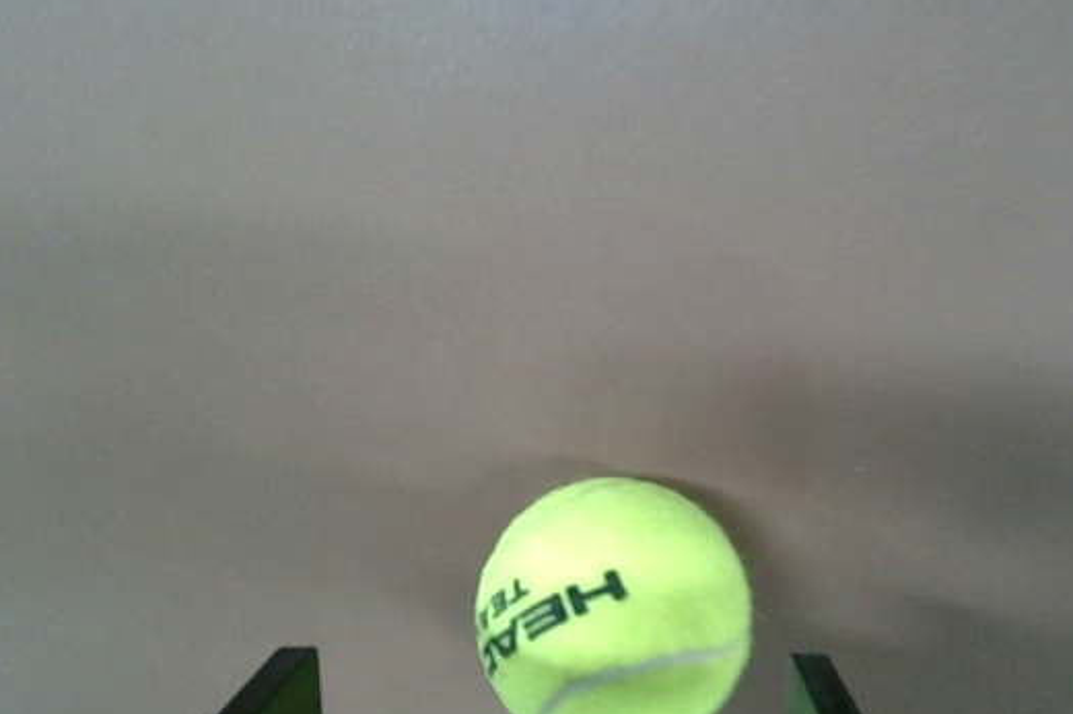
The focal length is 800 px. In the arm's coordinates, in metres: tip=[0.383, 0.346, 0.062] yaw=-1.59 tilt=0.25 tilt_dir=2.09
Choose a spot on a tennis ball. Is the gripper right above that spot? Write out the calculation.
Tennis ball: at (614, 610)
Spot straight below the gripper: (570, 648)
Offset right in the image ≈ 0.009 m
Offset up in the image ≈ 0.008 m
Image right, in the arm's axes = (cos(yaw), sin(yaw)) = (cos(-1.59), sin(-1.59)) = (-0.019, -1.000)
Image up, in the arm's axes = (-sin(yaw), cos(yaw)) = (1.000, -0.019)
Move = offset right · image right + offset up · image up = 0.009 · (-0.019, -1.000) + 0.008 · (1.000, -0.019) = (0.008, -0.009) m
Target = tip + move = (0.383, 0.346) + (0.008, -0.009) = (0.391, 0.337) m
Distance to move = √(0.008² + (-0.009)²) = 0.012 m
Lined up (within 0.02 m)? 0.012 < 0.02, so yes
